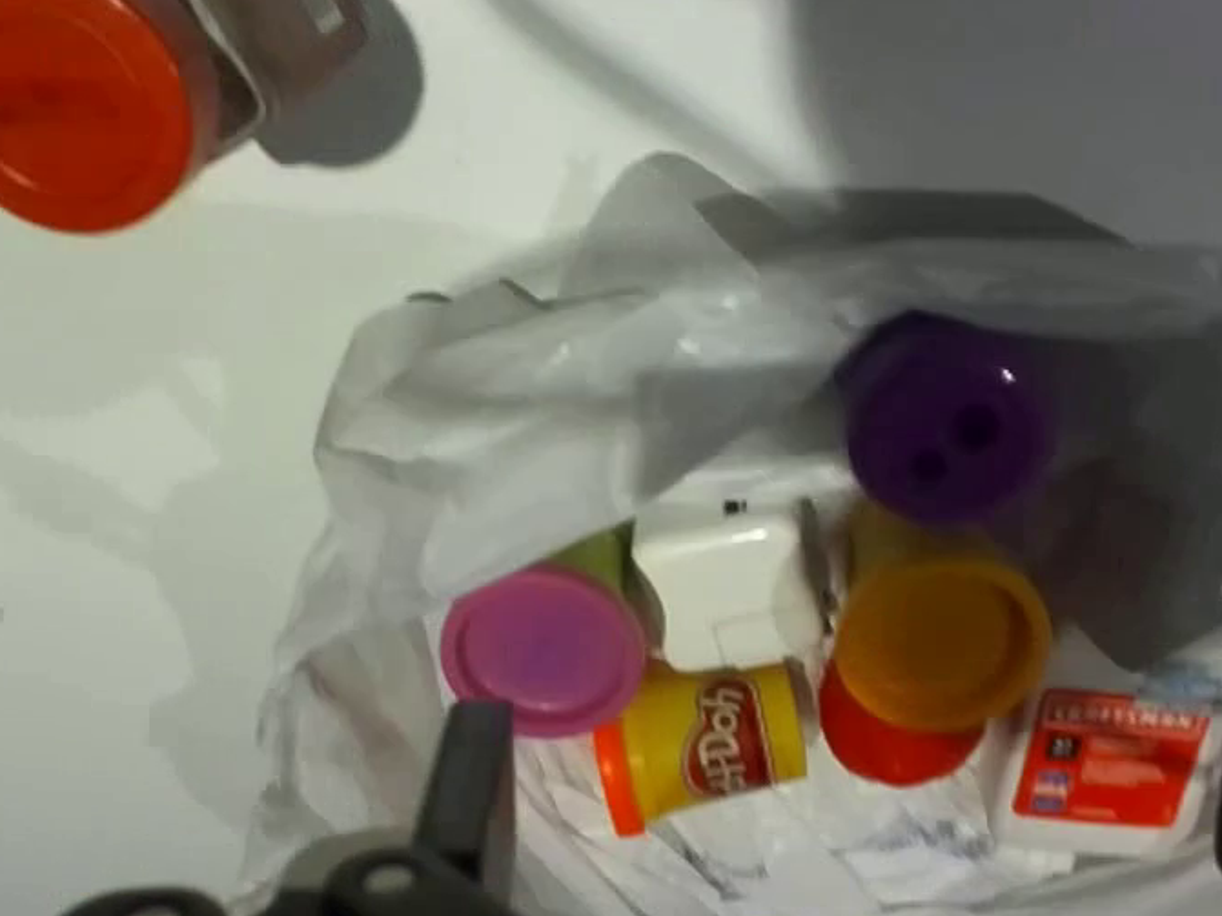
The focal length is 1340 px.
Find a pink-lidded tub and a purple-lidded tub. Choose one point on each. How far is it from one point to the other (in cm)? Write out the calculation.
Pink-lidded tub: at (545, 651), depth ≈ 33.0 cm
Purple-lidded tub: at (946, 428), depth ≈ 28.4 cm
Offset in the image plane ≈ 10.1 cm
Depth offset = 33.0 − 28.4 = 4.6 cm
Distance = √(offset in the image plane² + depth offset²) = √(10.1² + 4.6²) = 11.1 cm
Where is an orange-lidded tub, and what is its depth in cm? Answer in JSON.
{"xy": [942, 638], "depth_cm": 32.3}
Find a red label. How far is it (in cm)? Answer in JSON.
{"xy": [1113, 763], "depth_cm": 35.9}
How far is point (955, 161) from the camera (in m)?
0.310
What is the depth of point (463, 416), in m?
0.291
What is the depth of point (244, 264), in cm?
33.9
